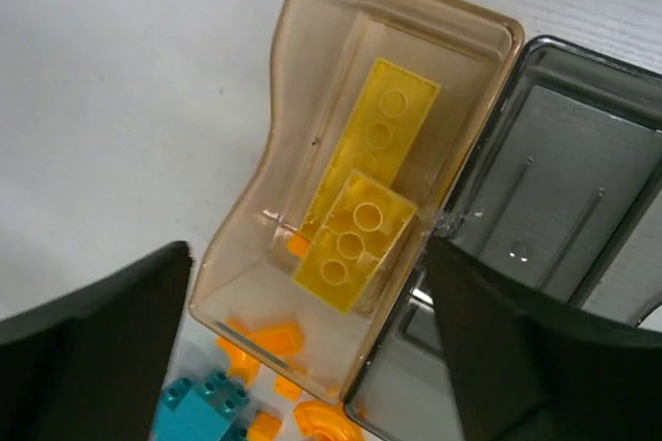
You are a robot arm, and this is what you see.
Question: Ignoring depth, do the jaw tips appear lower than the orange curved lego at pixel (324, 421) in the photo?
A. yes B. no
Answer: B

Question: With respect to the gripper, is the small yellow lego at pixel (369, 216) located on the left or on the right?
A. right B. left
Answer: A

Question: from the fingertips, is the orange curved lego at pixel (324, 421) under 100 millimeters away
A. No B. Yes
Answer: A

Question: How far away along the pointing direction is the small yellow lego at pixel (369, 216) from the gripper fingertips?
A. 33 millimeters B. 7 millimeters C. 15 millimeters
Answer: A

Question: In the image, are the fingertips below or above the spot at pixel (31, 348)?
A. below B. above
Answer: B

